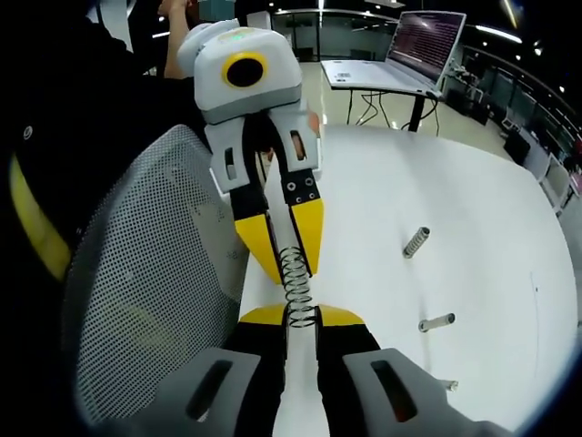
Judging by eye, pixel (x=220, y=301) is 8.6 inches from the camera.
The camera is separated from pixel (x=185, y=189) by 7.6 inches.
Between pixel (x=283, y=201) and pixel (x=211, y=213), the nearer to the camera turns out to be pixel (x=211, y=213).
Pixel (x=326, y=73) has a depth from the camera of 14.1 inches.
The distance of pixel (x=386, y=142) from pixel (x=211, y=213) is about 16.0 inches.
